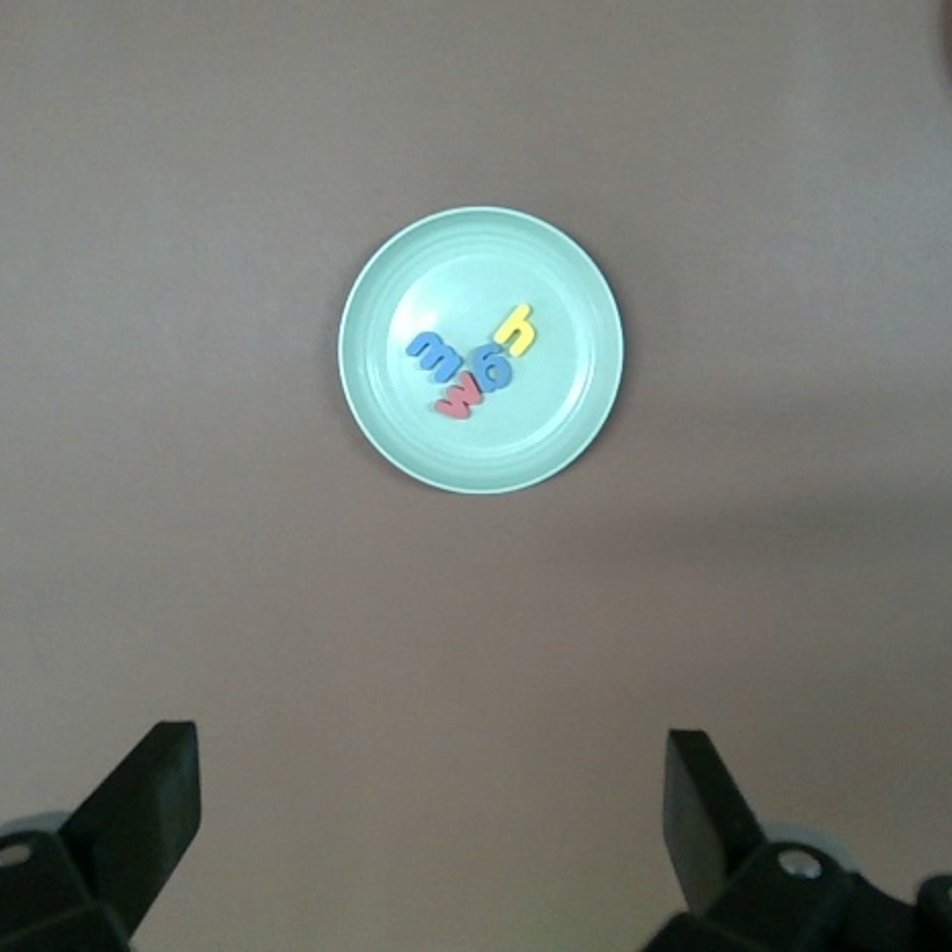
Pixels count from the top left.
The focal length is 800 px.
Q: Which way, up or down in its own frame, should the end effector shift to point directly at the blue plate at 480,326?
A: up
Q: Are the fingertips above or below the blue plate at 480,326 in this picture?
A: below
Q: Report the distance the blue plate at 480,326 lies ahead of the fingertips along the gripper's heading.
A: roughly 0.422m
